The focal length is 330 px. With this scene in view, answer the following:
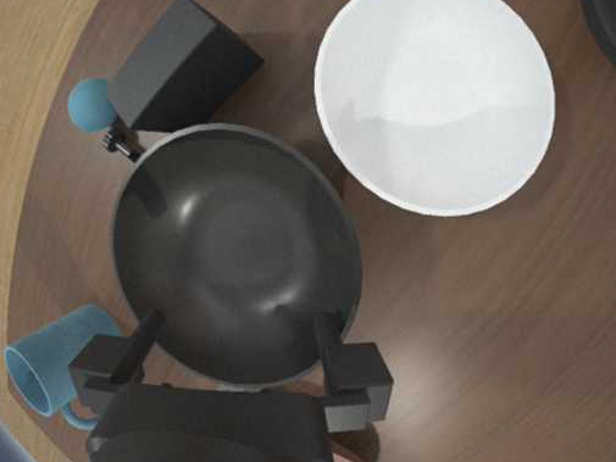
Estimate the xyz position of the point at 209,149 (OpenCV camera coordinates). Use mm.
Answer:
(-57, -48, 185)

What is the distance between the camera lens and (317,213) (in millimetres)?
193

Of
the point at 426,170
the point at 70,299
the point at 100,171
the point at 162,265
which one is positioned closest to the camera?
the point at 426,170

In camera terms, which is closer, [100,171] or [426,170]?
[426,170]

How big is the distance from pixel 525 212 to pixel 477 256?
0.140 feet

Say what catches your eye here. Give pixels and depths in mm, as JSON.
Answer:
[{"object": "bolt", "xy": [117, 143], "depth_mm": 216}, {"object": "mug", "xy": [54, 358], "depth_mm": 196}, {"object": "box", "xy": [181, 71], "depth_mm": 141}, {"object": "bowl", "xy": [236, 254], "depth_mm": 224}, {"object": "ball", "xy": [90, 105], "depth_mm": 188}]

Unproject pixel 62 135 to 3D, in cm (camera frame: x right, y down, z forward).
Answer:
(-22.8, -8.8, 24.3)

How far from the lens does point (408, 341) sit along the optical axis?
21.6 cm

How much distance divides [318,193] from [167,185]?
0.10m

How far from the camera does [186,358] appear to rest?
0.657 feet

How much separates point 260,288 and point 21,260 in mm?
317

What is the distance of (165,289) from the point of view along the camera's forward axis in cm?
21.9

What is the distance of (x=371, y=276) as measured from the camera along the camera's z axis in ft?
0.70

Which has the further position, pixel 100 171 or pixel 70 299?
pixel 70 299

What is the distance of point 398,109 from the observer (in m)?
0.18

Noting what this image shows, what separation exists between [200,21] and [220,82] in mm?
50

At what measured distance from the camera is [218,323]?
0.22 metres

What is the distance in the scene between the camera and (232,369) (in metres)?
0.20
